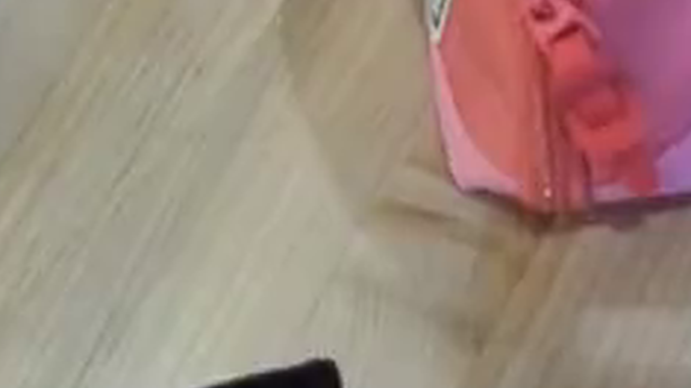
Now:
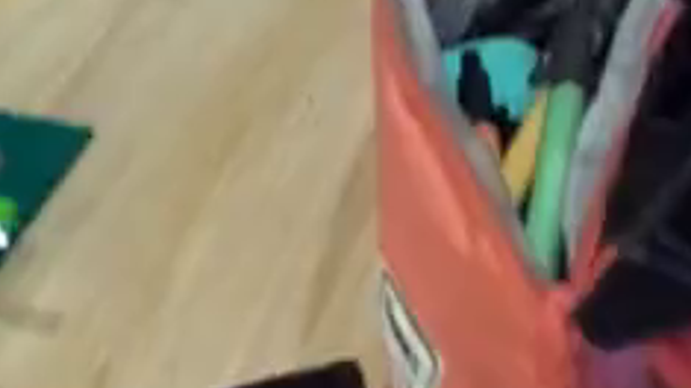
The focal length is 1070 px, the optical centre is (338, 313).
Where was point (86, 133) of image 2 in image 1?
out of view
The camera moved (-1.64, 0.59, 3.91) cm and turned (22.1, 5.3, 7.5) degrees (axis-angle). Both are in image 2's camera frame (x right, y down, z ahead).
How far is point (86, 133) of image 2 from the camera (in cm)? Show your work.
Match in image 1: out of view, so can't triangulate
Depth ≈ 38.7 cm
